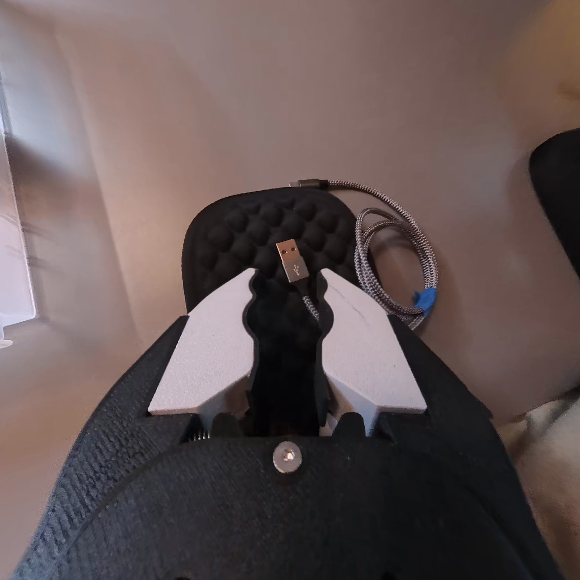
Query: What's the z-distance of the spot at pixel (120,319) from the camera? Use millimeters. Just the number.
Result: 152
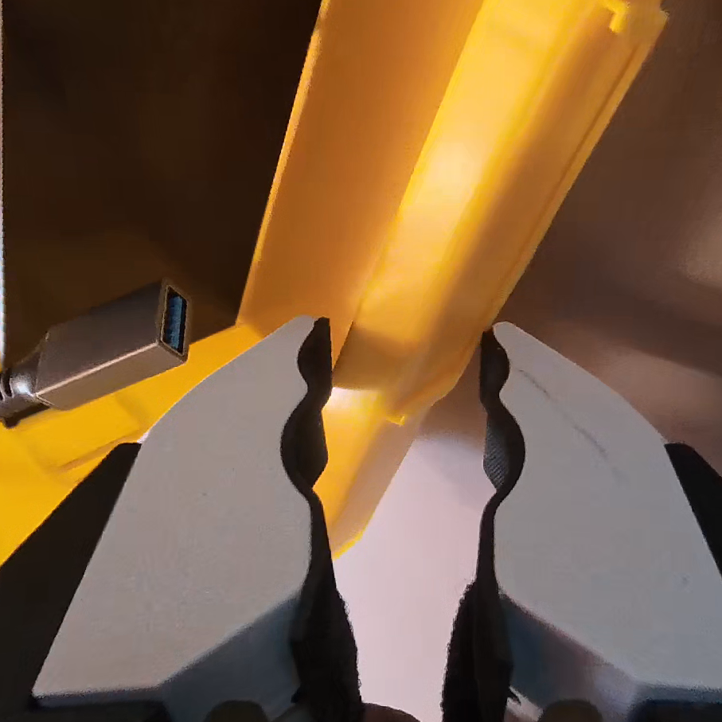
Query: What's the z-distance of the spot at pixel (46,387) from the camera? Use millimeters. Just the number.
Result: 126
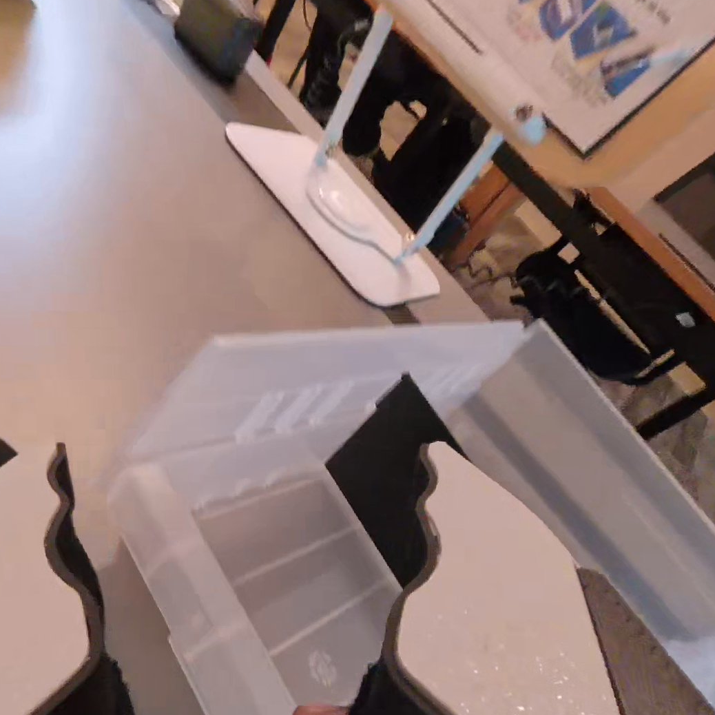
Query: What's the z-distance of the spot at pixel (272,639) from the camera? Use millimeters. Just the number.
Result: 222
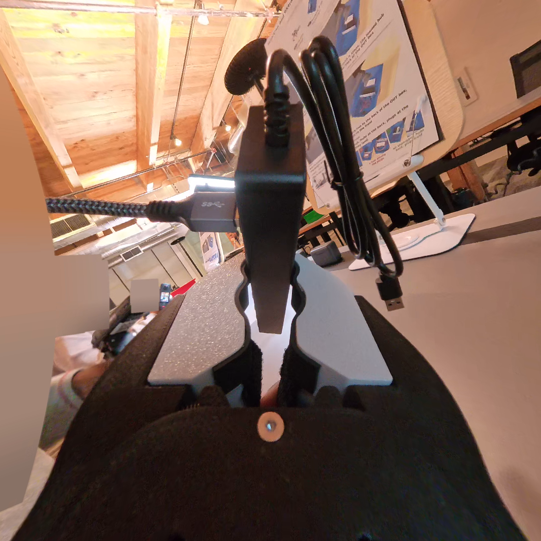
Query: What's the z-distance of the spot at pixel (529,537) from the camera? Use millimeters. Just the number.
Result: 107
